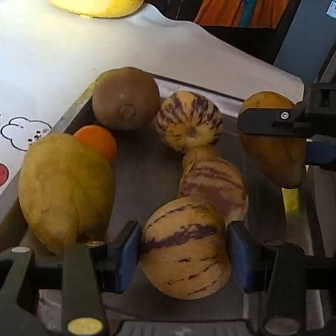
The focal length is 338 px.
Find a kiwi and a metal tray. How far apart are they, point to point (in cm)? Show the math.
Kiwi: at (126, 98), depth: about 25.1 cm
Metal tray: at (148, 168), depth: about 24.8 cm
Difference across the image: about 5.6 cm
Depth difference = 25.1 - 24.8 = 0.3 cm
Straight-line distance = sqrt(difference across the image^2 + depth difference^2) = sqrt(5.6^2 + 0.3^2) = 5.6 cm
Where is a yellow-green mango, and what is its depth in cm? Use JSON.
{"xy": [65, 191], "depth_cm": 14.9}
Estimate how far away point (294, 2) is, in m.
1.30
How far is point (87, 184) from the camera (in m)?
0.16
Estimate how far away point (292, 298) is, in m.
0.07
